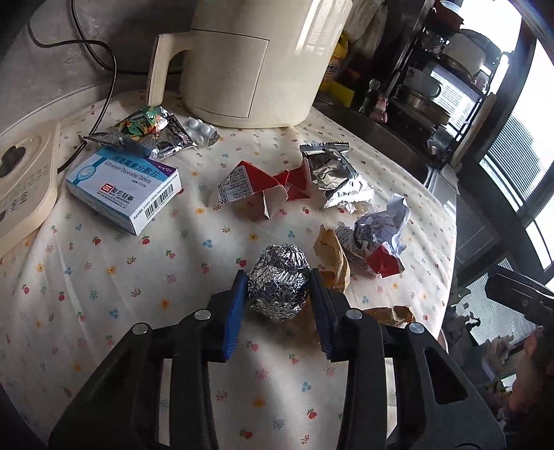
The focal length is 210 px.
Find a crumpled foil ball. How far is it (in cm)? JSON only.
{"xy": [279, 282], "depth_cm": 11.1}
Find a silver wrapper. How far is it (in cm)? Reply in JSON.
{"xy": [337, 178], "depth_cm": 20.2}
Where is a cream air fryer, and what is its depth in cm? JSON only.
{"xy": [249, 58], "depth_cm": 18.9}
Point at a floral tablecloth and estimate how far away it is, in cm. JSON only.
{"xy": [103, 277], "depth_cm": 11.1}
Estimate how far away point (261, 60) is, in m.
0.193
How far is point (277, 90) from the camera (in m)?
0.240
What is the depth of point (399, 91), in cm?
53.2
